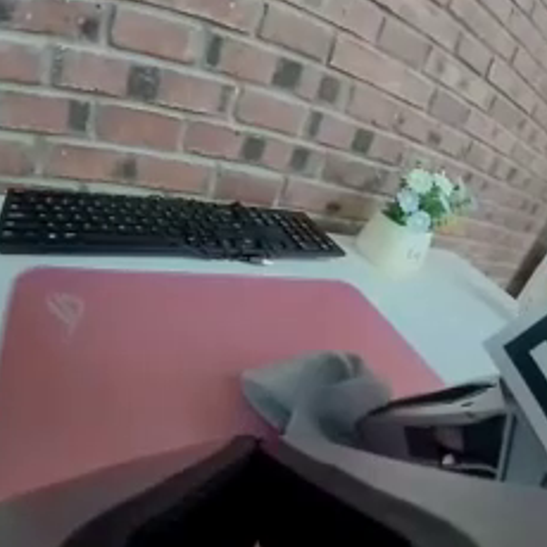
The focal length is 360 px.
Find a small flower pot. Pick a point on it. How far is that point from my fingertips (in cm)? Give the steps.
Where the fingertips would meet: pixel (278, 430), depth ≈ 11.0 cm
Small flower pot: pixel (398, 250), depth ≈ 55.0 cm
Ahead = object depth - fingertip depth = 55.0 - 11.0 = 44.0 cm
Right of the fingertips ≈ 22.3 cm
Down from the fingertips ≈ -7.7 cm
Straight-line distance = sqrt(ahead^2 + right^2 + down^2) = sqrt(44.0^2 + 22.3^2 + (-7.7)^2) = 49.9 cm
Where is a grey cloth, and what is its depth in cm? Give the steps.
Pixel: (319, 393)
Opposite edges: (246, 399), (391, 399)
Size in the image = 391 - 246 = 145 px
Physical size ≈ 10.1 cm
Distance = focal length * physical size / size in the image = 360 * 10.1 / 145 = 25.1 cm
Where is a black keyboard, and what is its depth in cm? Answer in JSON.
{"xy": [39, 219], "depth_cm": 34.2}
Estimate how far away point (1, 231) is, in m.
0.31
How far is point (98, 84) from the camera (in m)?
0.39
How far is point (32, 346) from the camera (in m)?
0.23
